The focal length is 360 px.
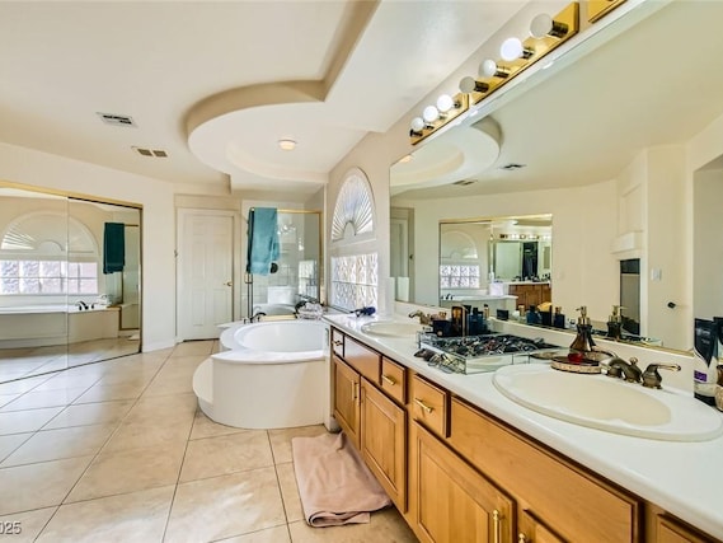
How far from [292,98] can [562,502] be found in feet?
7.84

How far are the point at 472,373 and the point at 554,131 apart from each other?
1.02 meters

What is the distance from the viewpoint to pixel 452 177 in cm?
205

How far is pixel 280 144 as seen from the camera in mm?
3481

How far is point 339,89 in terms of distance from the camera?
6.86 feet

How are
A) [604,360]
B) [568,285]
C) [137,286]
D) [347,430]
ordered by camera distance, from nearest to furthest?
[604,360]
[568,285]
[347,430]
[137,286]

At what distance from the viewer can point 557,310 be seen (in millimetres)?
1465

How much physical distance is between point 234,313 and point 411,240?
4.07 m

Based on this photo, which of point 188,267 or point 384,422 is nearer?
point 384,422

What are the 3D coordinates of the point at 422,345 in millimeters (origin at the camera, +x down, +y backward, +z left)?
(324, -1584, -267)

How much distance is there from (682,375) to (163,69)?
113 inches

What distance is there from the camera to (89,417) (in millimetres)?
2779

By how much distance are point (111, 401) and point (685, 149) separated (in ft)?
13.3

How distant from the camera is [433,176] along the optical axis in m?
2.21

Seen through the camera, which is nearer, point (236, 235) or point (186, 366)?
point (186, 366)

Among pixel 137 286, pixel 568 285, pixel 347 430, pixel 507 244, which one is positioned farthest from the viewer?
pixel 137 286

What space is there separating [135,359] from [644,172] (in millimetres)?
5274

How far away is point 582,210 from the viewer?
136 centimetres

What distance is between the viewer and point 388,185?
2777 mm

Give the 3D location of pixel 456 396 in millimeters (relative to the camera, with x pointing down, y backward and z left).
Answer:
(397, -1149, -303)

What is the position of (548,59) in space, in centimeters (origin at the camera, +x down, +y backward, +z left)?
(-80, -136, -70)

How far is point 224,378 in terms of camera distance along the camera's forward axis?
105 inches
